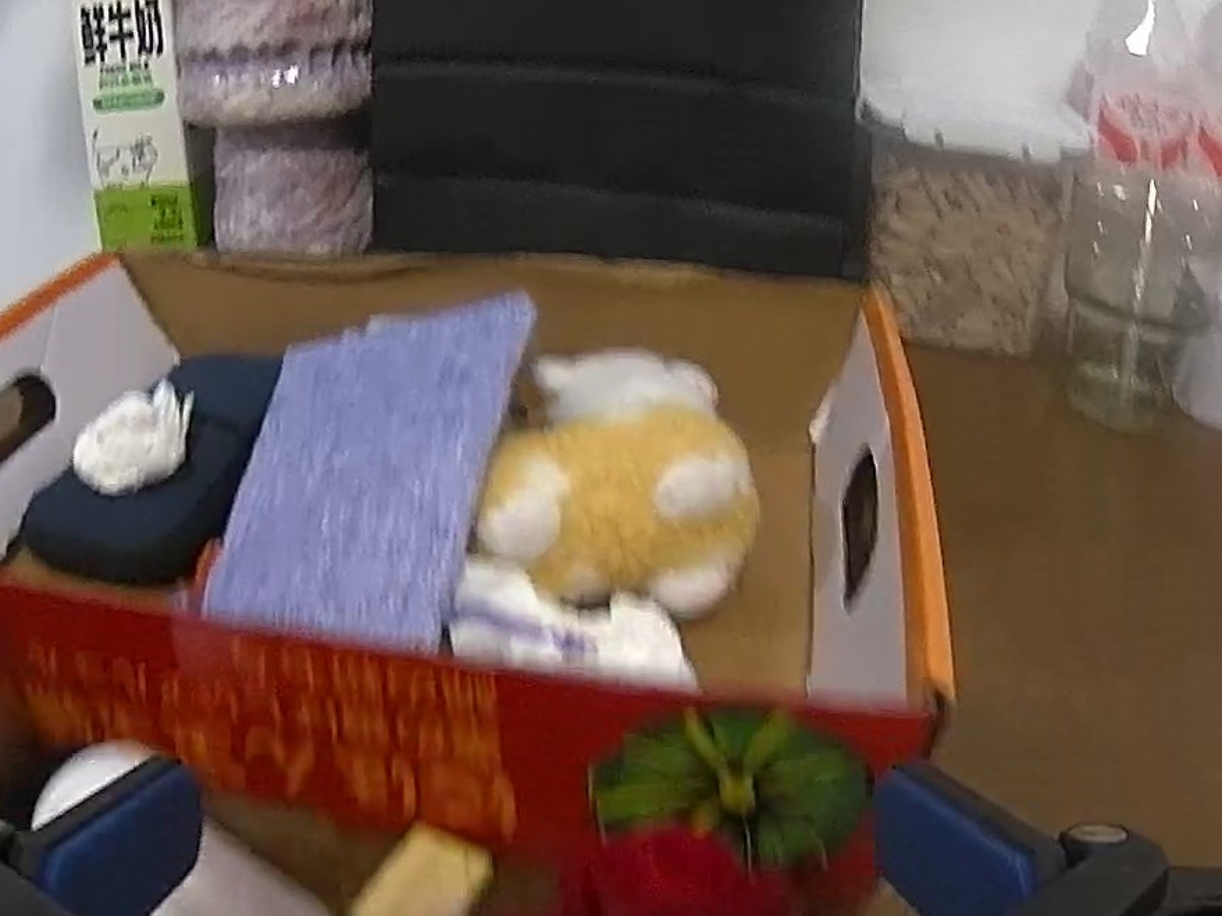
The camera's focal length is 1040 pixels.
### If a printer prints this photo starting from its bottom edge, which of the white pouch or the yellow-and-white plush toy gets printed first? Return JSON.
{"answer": "the white pouch"}

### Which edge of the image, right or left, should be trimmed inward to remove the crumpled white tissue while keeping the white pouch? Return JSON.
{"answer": "left"}

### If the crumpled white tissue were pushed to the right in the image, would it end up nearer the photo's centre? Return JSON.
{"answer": "yes"}

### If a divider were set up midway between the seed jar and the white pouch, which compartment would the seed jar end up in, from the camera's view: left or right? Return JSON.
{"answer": "right"}

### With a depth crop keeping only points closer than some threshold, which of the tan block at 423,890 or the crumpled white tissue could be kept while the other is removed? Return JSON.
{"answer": "the tan block"}

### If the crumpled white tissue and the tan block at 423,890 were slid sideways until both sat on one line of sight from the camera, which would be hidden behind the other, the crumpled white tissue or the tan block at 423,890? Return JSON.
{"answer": "the crumpled white tissue"}

